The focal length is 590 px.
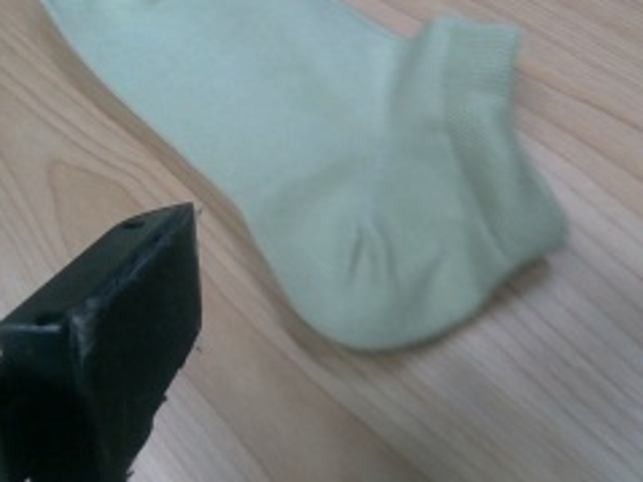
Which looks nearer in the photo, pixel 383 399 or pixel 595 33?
pixel 383 399

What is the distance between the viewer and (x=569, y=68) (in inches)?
6.96

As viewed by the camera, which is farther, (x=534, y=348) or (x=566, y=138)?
(x=566, y=138)

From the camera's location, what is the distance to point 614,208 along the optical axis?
0.15 meters

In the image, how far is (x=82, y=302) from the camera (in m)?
0.07

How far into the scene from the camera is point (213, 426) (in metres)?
0.14

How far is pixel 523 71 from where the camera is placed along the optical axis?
17.8 centimetres

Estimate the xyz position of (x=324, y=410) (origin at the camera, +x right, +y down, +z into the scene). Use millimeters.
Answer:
(1, 39, 138)

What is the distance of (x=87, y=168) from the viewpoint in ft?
0.58

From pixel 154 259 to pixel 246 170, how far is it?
0.285ft

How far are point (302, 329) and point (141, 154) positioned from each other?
7.5cm

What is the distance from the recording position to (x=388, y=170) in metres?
0.16

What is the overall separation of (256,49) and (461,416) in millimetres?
127

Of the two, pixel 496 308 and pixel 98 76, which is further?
pixel 98 76

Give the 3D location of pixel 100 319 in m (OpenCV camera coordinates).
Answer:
(-0.025, 0.009, 0.069)

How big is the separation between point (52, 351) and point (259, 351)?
8.3cm

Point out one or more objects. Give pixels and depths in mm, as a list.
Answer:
- sock (318, 146): 169 mm

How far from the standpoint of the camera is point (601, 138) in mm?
163
